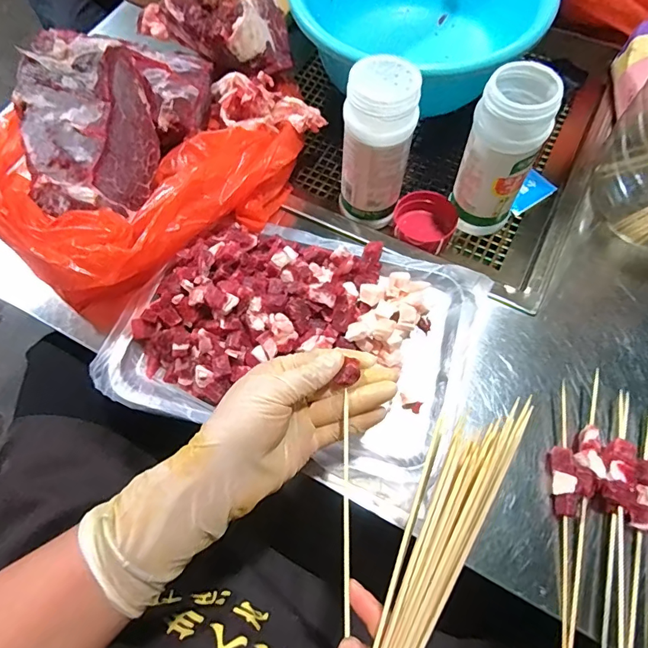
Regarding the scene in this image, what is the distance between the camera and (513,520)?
349mm

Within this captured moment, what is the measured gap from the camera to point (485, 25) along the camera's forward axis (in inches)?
24.07

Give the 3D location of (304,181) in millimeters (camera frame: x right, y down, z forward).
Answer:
(-23, -167, 520)

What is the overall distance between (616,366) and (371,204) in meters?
0.271

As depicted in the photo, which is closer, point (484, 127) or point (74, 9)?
point (484, 127)

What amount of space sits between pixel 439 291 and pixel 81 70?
0.383 meters

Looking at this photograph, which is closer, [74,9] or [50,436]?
[50,436]

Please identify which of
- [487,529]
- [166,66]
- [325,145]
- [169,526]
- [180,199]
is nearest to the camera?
[169,526]

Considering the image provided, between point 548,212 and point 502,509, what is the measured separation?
31.5cm

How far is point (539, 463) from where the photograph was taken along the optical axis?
0.368 metres

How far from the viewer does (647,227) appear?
43.4 cm

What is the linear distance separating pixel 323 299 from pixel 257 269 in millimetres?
68

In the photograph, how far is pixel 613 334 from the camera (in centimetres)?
41.0

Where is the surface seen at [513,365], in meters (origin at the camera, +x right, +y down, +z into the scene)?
(0.170, 0.037, 0.397)

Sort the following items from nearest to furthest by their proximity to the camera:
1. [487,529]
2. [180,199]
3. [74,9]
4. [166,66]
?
1. [487,529]
2. [180,199]
3. [166,66]
4. [74,9]

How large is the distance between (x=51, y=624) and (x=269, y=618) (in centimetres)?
25.1

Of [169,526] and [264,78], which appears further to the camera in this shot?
[264,78]

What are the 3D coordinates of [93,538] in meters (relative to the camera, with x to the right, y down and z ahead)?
(-0.132, 0.123, 0.255)

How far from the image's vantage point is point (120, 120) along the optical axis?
1.294ft

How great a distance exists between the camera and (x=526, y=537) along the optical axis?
0.345m

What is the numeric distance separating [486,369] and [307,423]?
18.0 cm

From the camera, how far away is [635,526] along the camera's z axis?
1.105 feet

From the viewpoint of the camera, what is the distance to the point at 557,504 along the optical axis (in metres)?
0.348
